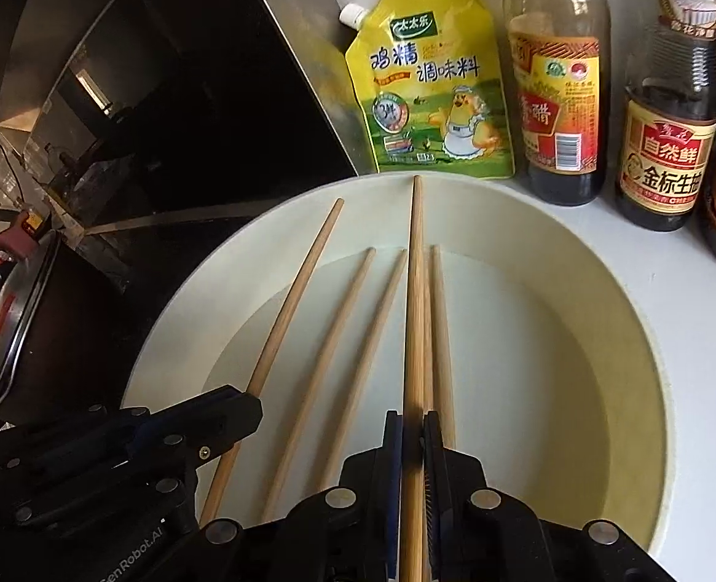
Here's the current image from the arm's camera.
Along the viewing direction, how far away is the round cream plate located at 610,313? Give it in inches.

5.2

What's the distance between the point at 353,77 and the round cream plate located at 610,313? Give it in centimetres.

27.1

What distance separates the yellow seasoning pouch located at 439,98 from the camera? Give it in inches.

10.6

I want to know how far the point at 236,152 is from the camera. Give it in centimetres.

34.3

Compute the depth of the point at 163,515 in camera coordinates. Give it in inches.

3.0

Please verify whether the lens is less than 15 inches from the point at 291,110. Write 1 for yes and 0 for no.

1

